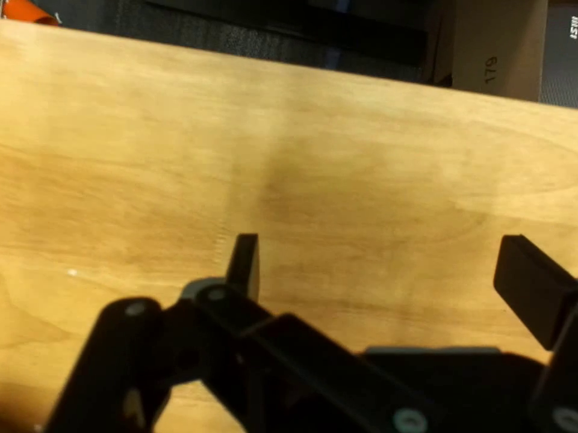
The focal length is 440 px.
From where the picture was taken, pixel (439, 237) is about 0.277 meters away.
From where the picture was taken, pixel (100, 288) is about 0.281 meters away.
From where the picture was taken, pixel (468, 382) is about 0.086 meters away.
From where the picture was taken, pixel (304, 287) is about 0.279 meters away.
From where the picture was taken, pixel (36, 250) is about 0.282 meters away.
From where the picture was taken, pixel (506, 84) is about 0.743 meters away.
